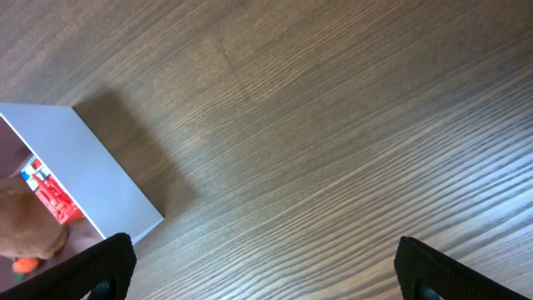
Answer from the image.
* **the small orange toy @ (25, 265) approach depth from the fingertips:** 16.5 cm
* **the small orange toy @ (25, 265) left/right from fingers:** Left: 29.3 cm
